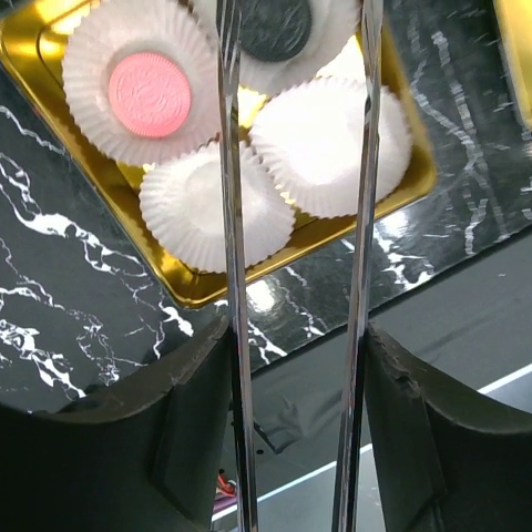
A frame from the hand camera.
Prompt: Which gripper side, left or right, should face the pink cookie at (x=149, y=88) for a sideways push, as the camera sees it?
Response: left

Prompt: Suppose a tracker confused the two and placed the pink cookie at (x=149, y=88) at the round black cookie at (x=276, y=27)'s location. In the image, is its error toward the right or left?
Response: right

